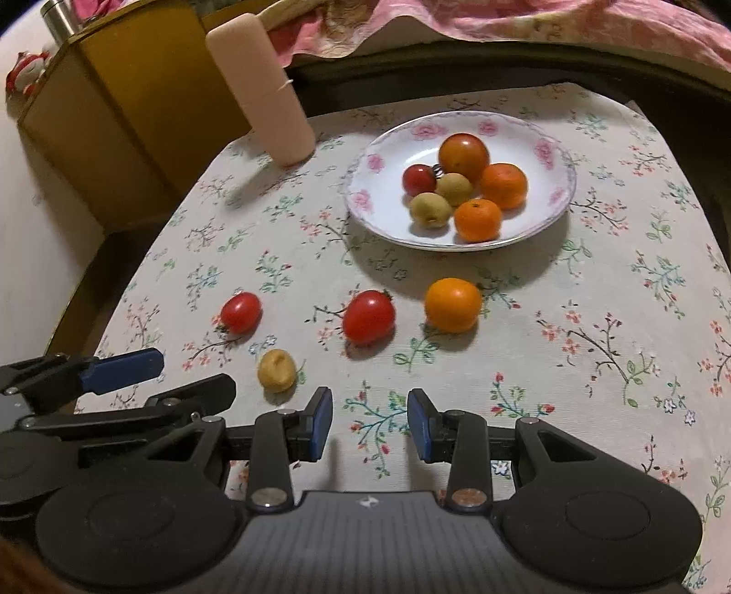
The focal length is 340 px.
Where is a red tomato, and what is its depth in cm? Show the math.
Pixel: (369, 318)
Endpoints: (368, 290), (368, 347)
Size in pixels = 347 − 290 = 57 px
Physical size ≈ 3.6 cm
Distance = focal length × physical size ÷ size in pixels = 340 × 3.6 ÷ 57 = 21.5 cm
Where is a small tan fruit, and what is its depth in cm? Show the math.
Pixel: (277, 370)
Endpoints: (269, 350), (284, 393)
Size in pixels = √((284 − 269)² + (393 − 350)²) = 46 px
Physical size ≈ 2.8 cm
Distance = focal length × physical size ÷ size in pixels = 340 × 2.8 ÷ 46 = 20.7 cm
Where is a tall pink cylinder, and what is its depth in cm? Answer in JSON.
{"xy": [261, 92], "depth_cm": 28.2}
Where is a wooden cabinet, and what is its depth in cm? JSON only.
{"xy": [114, 101], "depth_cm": 43.4}
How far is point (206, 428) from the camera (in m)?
0.082
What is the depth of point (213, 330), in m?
0.266
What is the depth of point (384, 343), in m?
0.219
